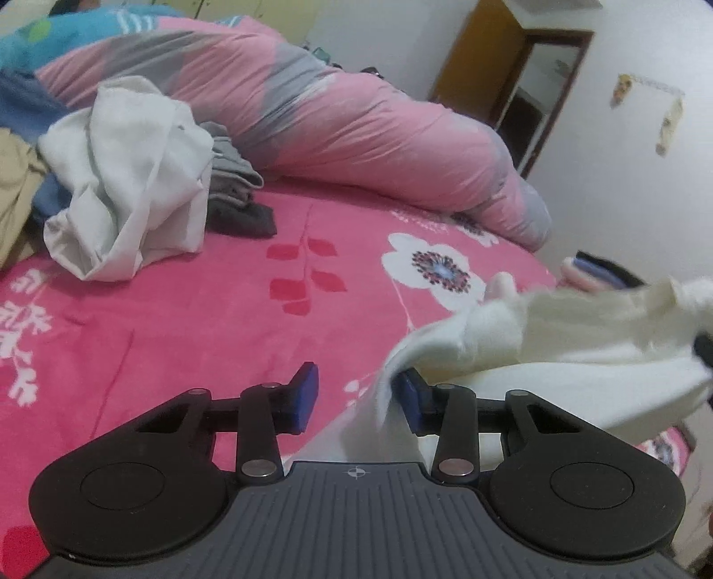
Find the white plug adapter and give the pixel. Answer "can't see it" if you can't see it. can't see it
Report the depth value at the point at x=483, y=67. Give it in m. Number only. 2.007
Find a pink floral bedsheet. Give the pixel, then the depth in m. Answer "can't see it" if you can't see it. x=178, y=321, 0.257 metres
